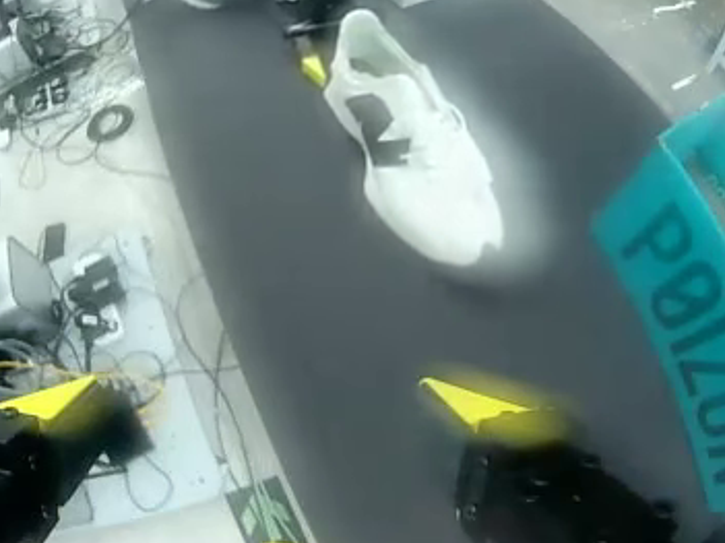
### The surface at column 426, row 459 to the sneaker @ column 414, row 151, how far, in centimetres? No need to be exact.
around 27cm

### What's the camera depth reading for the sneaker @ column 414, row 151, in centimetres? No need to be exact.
around 39cm

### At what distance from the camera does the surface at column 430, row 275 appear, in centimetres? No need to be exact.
around 42cm

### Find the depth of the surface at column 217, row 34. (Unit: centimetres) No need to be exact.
around 56cm

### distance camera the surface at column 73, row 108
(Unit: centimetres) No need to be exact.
around 144cm

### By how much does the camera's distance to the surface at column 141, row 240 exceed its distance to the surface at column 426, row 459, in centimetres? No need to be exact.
around 78cm

